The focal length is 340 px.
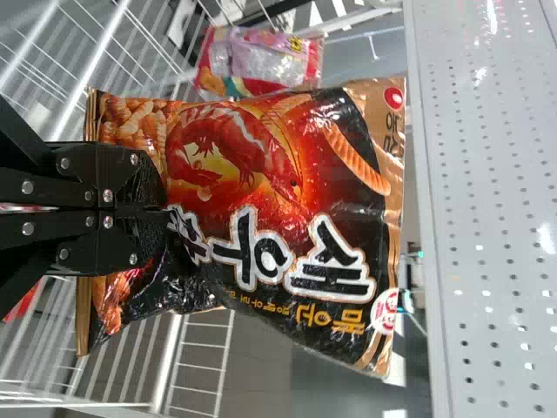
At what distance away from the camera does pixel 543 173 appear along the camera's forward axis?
367mm

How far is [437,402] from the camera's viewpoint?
31.4 centimetres

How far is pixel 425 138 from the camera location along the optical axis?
1.467 feet

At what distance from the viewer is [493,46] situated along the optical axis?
1.530 feet

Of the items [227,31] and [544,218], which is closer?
[544,218]

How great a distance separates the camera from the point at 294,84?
58.2 cm

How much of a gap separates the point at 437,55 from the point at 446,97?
84 millimetres

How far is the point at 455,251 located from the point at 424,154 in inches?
5.27

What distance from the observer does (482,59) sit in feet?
1.526

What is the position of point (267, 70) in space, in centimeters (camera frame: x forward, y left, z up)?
(57.6, 2.5, 22.9)

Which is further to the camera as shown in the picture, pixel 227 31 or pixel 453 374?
pixel 227 31

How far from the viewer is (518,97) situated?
418mm

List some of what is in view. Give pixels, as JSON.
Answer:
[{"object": "snack bag", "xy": [278, 192]}]

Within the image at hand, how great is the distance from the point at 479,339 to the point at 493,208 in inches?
5.52

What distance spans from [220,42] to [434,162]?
1.365ft

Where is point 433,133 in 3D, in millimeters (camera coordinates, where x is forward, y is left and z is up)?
(445, -197, 96)

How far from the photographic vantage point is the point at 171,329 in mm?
483
